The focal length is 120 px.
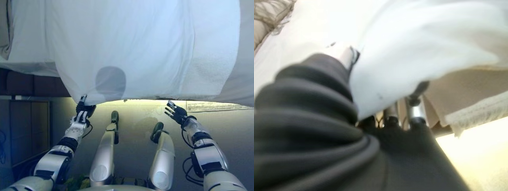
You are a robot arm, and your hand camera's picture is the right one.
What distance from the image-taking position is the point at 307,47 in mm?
452

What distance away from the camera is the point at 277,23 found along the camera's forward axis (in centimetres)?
79.4
